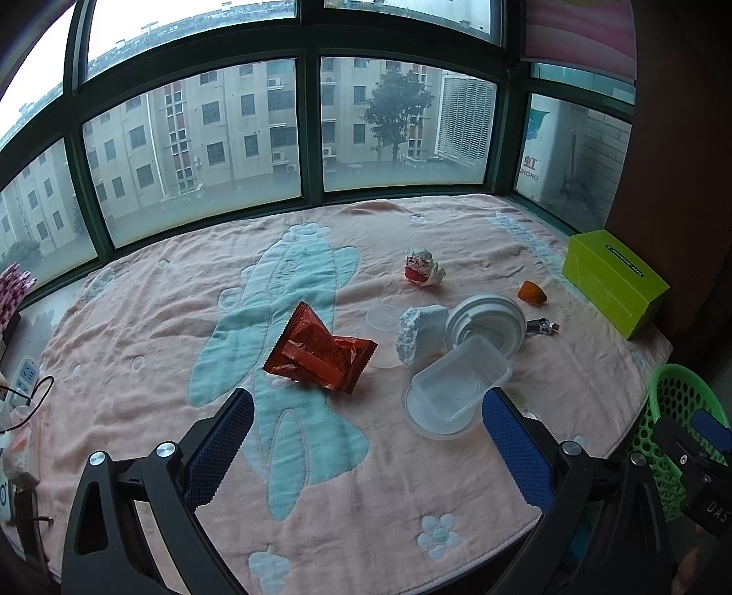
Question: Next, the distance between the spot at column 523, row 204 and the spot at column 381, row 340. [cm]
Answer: Roughly 76.5 cm in a straight line.

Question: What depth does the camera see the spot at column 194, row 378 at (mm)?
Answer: It's about 291 mm away.

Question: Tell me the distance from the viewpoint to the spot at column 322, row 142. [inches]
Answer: That's 23.8 in.

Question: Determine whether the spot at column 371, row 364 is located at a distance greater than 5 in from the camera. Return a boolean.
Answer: True

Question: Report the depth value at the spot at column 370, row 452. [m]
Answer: 0.239 m or so.

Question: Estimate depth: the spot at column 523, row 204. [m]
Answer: It's 0.775 m away.

